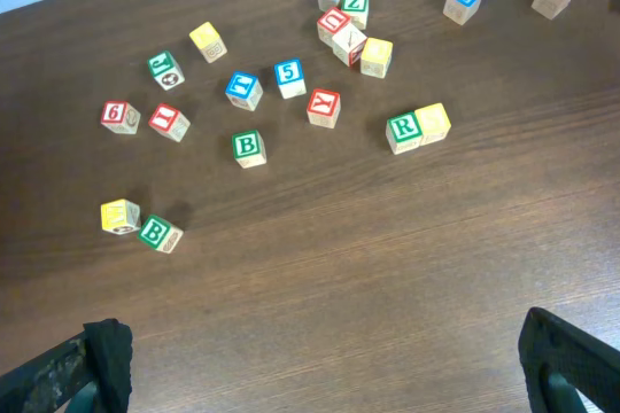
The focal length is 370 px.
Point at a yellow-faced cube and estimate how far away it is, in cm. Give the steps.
Location: (432, 116)
Edges: (428, 105), (437, 140)
Apparent size = √((437 - 428)² + (140 - 105)²) = 36 px
Physical size ≈ 3.8 cm
Distance from the camera = focal length × physical size / apparent size = 370 × 3.8 / 36 = 39.1 cm
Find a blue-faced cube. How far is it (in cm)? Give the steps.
Location: (242, 87)
Edges: (236, 106), (252, 75)
Apparent size = √((252 - 236)² + (106 - 75)²) = 35 px
Physical size ≈ 4.1 cm
Distance from the camera = focal length × physical size / apparent size = 370 × 4.1 / 35 = 43.3 cm
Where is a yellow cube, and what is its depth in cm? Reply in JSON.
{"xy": [204, 36], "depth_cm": 46.5}
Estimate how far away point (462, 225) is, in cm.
39.5
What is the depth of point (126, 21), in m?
0.53
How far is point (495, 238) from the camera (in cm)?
38.7
